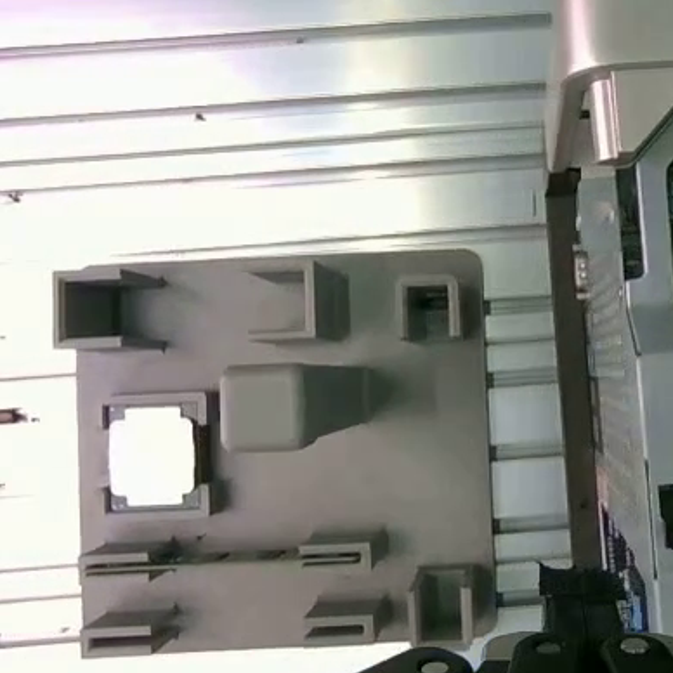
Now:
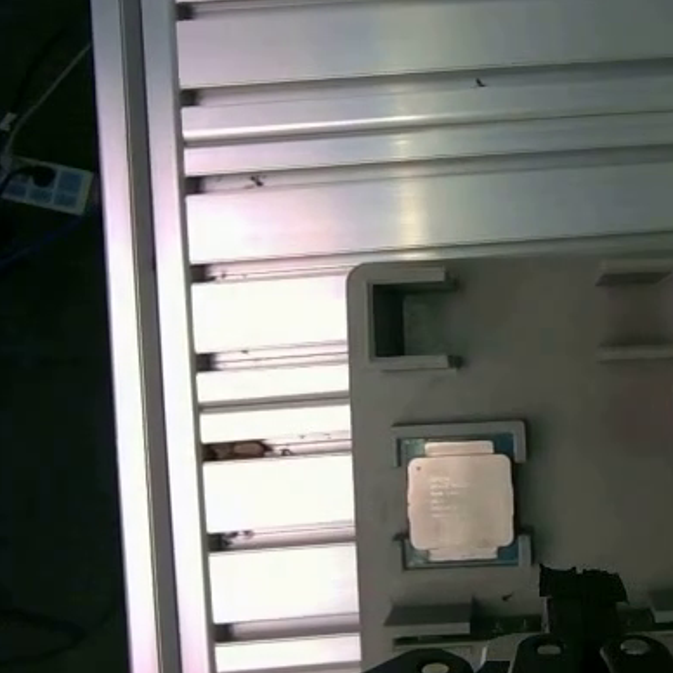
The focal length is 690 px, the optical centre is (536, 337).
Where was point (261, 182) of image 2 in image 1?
[18, 199]
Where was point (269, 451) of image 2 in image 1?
[21, 419]
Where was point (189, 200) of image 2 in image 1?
out of view
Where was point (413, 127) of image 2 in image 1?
[140, 155]
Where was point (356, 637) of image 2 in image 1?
[84, 569]
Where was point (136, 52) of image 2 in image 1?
out of view
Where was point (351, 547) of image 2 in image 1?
[76, 496]
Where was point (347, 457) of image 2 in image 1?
[75, 422]
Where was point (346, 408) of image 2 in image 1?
[74, 382]
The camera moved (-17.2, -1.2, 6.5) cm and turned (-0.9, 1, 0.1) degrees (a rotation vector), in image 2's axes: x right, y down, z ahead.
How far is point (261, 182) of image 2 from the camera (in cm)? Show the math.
Match in image 1: (18, 199)
Lens distortion: too large to triangulate
Depth ≈ 31.0 cm
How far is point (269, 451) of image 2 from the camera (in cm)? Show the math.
Match in image 1: (21, 419)
Lens distortion: too large to triangulate
Depth ≈ 30.5 cm
